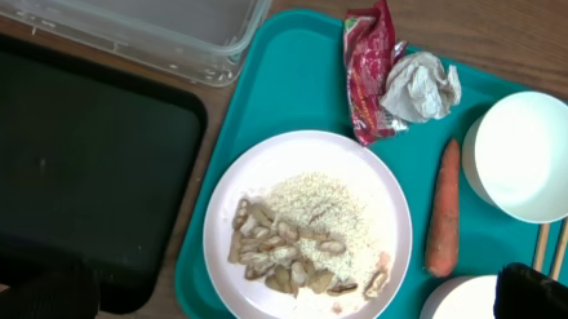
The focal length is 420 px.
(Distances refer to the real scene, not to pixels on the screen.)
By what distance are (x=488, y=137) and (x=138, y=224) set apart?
33.8 centimetres

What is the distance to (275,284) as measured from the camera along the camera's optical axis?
37.9cm

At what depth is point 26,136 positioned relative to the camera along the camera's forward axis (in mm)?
377

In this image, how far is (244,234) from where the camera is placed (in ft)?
1.25

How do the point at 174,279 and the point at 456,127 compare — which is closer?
the point at 174,279

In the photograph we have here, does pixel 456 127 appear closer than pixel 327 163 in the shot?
No

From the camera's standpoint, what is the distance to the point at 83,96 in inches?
15.08

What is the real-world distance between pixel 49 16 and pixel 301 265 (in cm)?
30.2

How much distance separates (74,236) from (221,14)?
0.24 meters

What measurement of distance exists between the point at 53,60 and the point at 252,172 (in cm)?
20.8

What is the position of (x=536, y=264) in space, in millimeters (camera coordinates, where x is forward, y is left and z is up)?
(412, -250, -103)

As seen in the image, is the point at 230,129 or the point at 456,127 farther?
the point at 456,127

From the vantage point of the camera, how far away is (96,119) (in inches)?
15.09

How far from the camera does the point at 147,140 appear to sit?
0.39m

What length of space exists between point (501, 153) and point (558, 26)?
16.5 cm

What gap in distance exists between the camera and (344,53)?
383mm

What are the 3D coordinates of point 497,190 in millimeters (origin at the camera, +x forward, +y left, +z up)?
(405, -209, -30)

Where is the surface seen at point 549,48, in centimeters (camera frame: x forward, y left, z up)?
(43.4, -28.7, 12.0)

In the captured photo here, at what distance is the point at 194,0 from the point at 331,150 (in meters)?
0.19

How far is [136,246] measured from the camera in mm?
382

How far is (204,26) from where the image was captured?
396 millimetres
